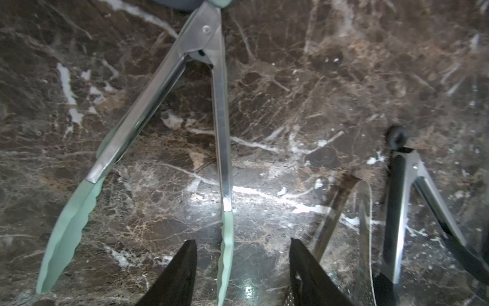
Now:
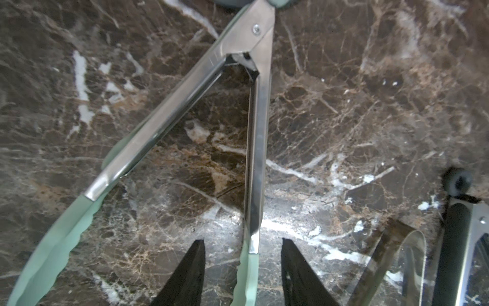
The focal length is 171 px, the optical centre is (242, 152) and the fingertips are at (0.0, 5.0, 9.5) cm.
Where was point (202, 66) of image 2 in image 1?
[166, 65]
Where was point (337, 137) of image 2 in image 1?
[291, 111]
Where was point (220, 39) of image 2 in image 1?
[178, 41]
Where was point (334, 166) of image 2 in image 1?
[291, 136]
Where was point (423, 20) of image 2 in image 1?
[355, 1]
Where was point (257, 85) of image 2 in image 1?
[213, 77]
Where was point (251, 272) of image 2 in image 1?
[228, 225]
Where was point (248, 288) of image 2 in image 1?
[225, 237]
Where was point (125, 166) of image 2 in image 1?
[114, 155]
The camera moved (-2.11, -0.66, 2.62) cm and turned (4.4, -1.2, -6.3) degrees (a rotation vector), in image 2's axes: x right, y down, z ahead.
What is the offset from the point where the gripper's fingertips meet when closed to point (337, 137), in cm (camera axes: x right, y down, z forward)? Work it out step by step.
Match in image 1: (291, 111)
Lens distortion: small
Without the rotation = (291, 111) rotated by (-4.4, 1.2, 6.3) degrees = (298, 130)
Parallax in x = 298 - 337 = -39 px
Pixels from centre = 298 - 242 = 56 px
Depth = (focal length · move right - pixels from centre · move ahead) / parallax = (171 · (-2.11) - 56 · 2.62) / (-39) = (-360.81 - 146.72) / (-39) = -507.53 / (-39) = 13.0 cm
Right of the camera = (x - centre x) · depth / focal length = (337 - 242) · 13.0 / 171 = 7.2 cm
Down from the camera = (y - centre y) · depth / focal length = (137 - 152) · 13.0 / 171 = -1.1 cm
Offset = (right, down, depth) - fingertips = (7.2, -1.1, 13.0) - (0.0, 5.0, 9.5) = (7.2, -6.1, 3.5) cm
Is that point where the fingertips would close? no
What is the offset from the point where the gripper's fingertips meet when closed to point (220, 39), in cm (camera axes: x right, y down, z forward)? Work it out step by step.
Match in image 1: (178, 41)
Lens distortion: small
Without the rotation = (178, 41) rotated by (-4.4, 1.2, 6.3) degrees = (196, 54)
Parallax in x = 196 - 220 = -24 px
Pixels from centre = 196 - 242 = -46 px
Depth = (focal length · move right - pixels from centre · move ahead) / parallax = (171 · (-2.11) - (-46) · 2.62) / (-24) = (-360.81 - (-120.52)) / (-24) = -240.29 / (-24) = 10.0 cm
Right of the camera ≈ -1.3 cm
Down from the camera ≈ -6.2 cm
Offset = (right, down, depth) - fingertips = (-1.3, -6.2, 10.0) - (0.0, 5.0, 9.5) = (-1.3, -11.2, 0.5) cm
Is that point where the fingertips would close? no
